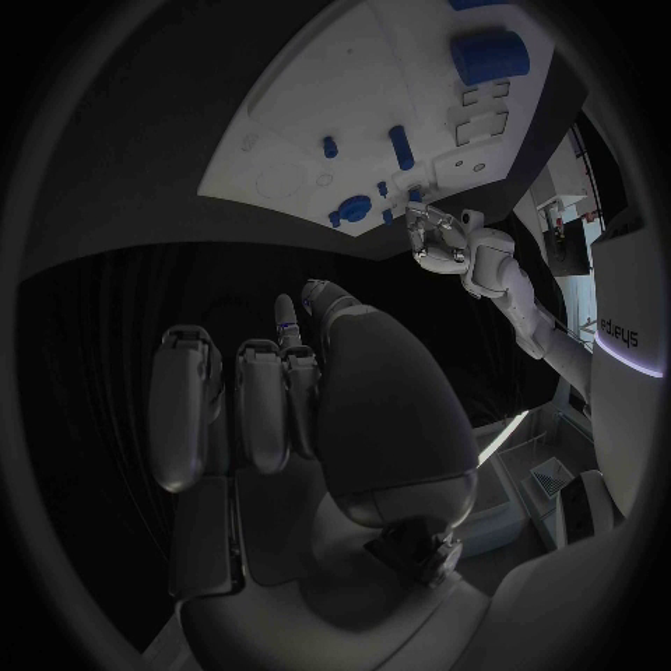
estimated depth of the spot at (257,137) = 0.13 m.
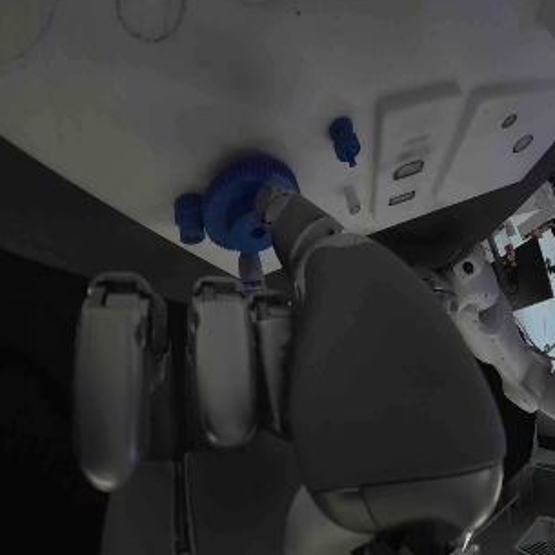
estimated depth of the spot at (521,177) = 0.19 m.
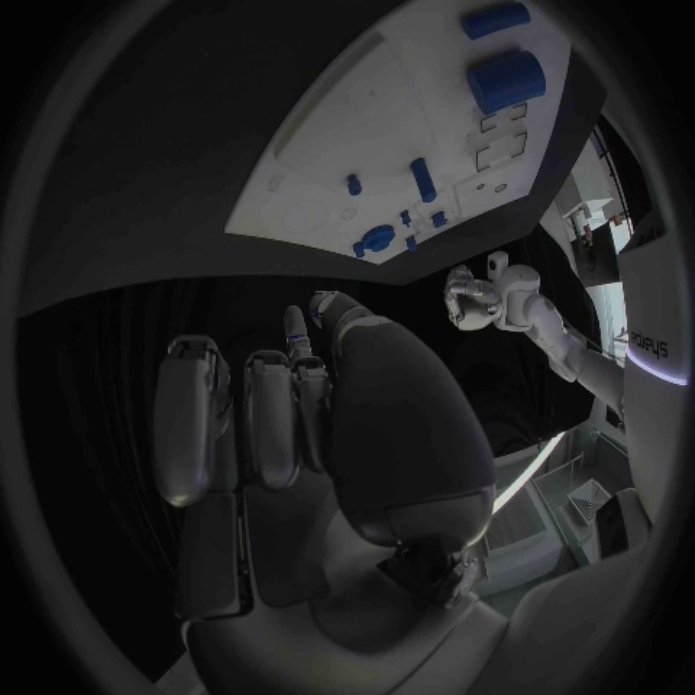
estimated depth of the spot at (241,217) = 0.19 m.
